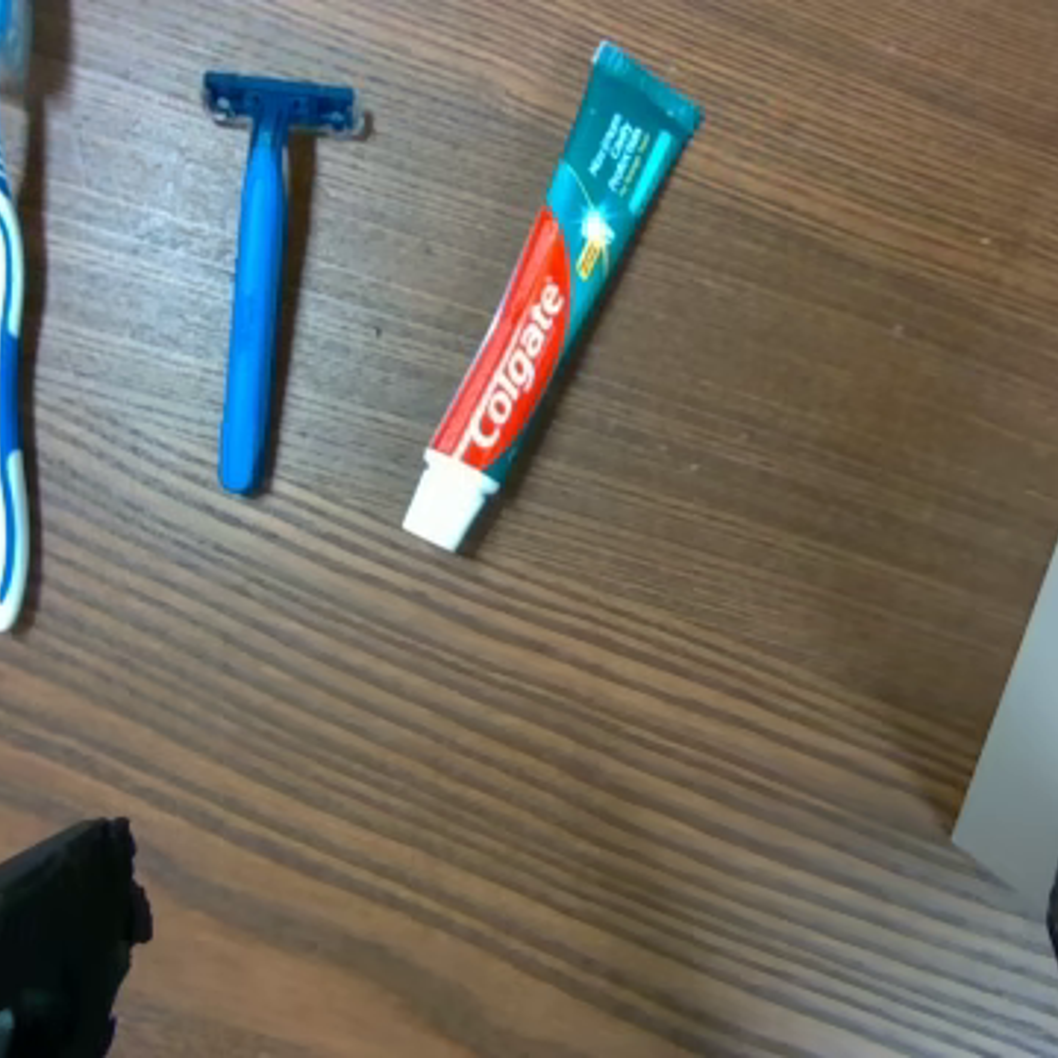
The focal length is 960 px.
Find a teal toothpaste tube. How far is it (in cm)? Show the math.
Location: (636, 121)
Edges: (452, 548), (651, 77)
Span in pixels = √((651 - 452)² + (548 - 77)²) = 511 px
Real span ≈ 14.1 cm
Depth = focal length × real span / span in pixels = 960 × 14.1 / 511 = 26.5 cm
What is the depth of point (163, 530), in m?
0.265
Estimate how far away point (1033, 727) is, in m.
0.257
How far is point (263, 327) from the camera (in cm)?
25.5
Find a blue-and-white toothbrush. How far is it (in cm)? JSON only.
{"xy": [1, 542], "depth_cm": 25.5}
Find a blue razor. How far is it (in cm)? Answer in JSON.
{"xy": [289, 107], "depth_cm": 25.5}
